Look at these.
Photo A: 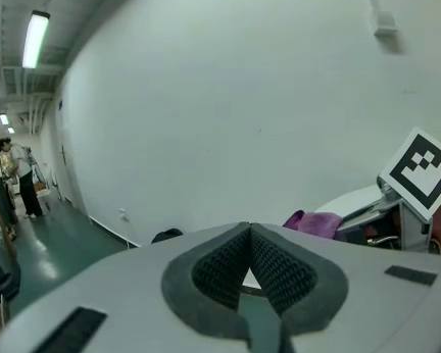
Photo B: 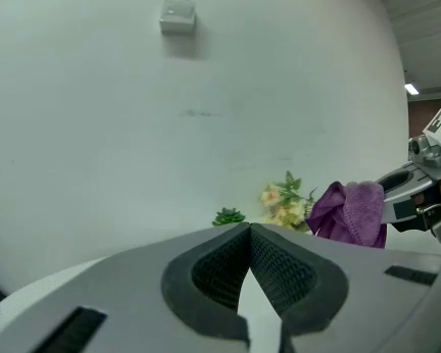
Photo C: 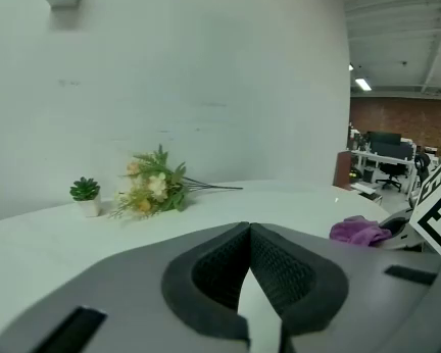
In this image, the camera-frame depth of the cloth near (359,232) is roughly 19.1 centimetres.
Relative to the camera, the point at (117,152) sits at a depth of 39.5 centimetres.
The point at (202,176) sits 54.0 centimetres from the camera.
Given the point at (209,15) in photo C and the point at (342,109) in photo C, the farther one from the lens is the point at (342,109) in photo C.
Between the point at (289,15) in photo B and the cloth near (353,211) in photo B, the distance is 67.2 centimetres.
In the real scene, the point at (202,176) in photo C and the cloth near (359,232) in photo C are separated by 46.1 centimetres, point to point.
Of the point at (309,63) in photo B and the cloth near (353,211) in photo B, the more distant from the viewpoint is the point at (309,63) in photo B.
